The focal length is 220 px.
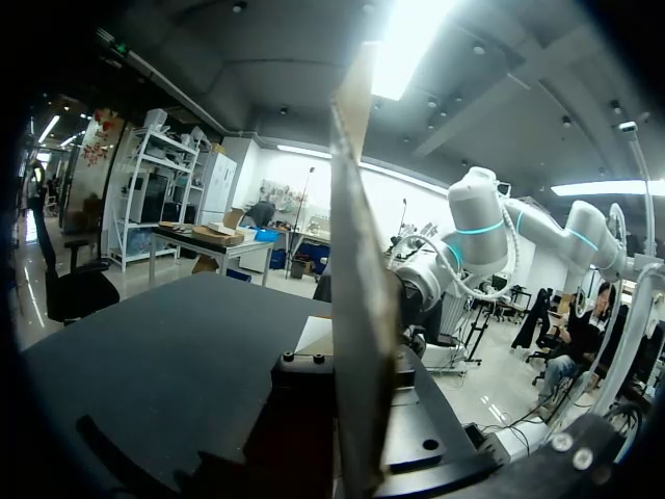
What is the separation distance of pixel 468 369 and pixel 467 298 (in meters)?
0.672

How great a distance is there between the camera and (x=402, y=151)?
4259 millimetres

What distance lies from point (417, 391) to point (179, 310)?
1.717ft

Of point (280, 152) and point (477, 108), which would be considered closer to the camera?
point (477, 108)

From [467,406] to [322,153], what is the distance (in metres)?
5.070

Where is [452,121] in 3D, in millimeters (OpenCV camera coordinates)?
(1535, -1897, 2324)

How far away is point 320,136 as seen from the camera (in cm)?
414.7

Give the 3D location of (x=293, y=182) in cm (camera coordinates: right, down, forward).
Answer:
(-109.7, -169.3, 466.0)

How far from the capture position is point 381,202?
4.841 meters

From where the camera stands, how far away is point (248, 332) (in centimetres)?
41.3

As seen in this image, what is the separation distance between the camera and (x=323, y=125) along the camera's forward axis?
408.2 cm

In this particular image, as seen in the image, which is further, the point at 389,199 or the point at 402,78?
the point at 389,199

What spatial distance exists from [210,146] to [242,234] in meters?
2.613

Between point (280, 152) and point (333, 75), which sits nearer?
point (333, 75)

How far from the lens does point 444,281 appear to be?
387mm

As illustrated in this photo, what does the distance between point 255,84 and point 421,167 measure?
3828 mm

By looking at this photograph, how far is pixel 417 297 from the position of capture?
0.346m

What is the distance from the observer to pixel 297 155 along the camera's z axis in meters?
4.631

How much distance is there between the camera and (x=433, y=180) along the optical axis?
4429mm

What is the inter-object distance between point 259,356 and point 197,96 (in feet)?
13.037

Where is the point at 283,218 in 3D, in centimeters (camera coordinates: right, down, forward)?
(-130.0, -85.0, 465.7)

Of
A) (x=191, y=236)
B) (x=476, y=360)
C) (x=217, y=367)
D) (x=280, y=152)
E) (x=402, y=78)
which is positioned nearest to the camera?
(x=217, y=367)

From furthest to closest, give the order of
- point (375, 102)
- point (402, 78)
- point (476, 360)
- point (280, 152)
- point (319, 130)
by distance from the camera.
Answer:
point (280, 152) > point (319, 130) > point (375, 102) > point (476, 360) > point (402, 78)
